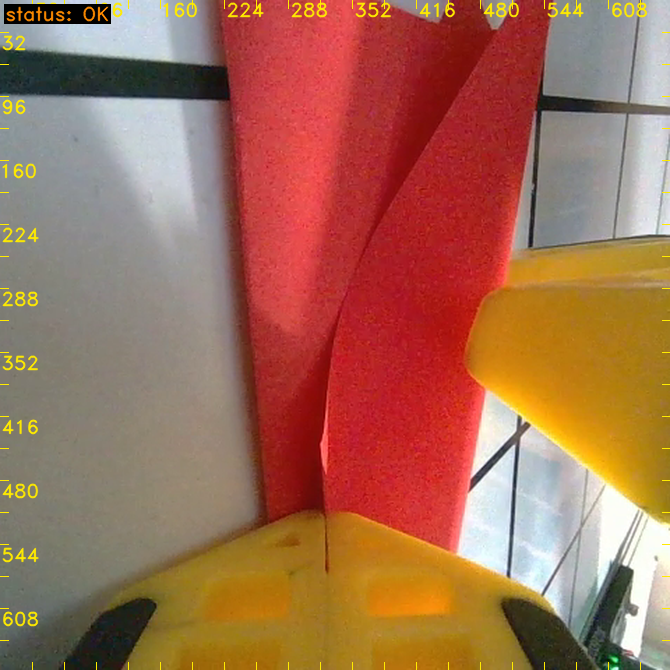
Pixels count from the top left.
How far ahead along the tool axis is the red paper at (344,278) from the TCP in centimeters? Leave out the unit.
1.5
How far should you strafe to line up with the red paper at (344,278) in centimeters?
0.4 right
